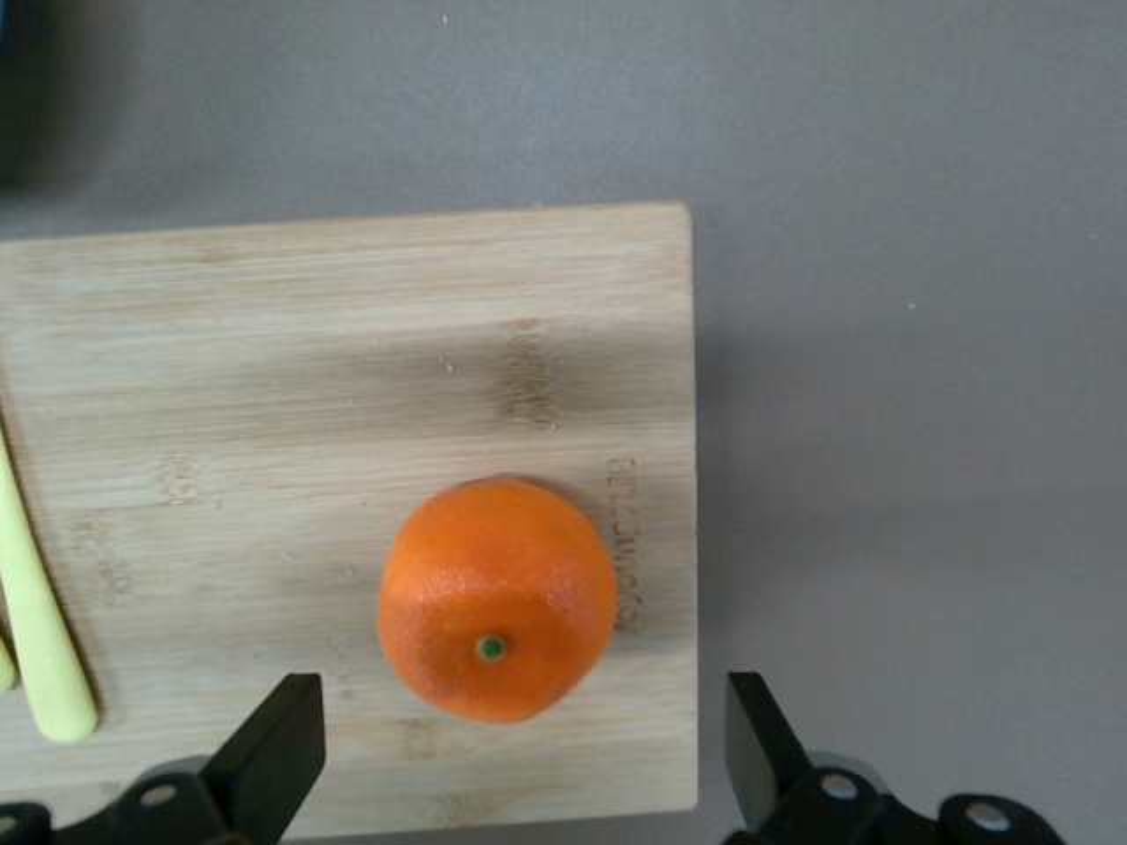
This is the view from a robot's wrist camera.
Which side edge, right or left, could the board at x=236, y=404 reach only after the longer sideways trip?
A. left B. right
B. right
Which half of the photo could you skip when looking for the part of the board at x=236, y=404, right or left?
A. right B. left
A. right
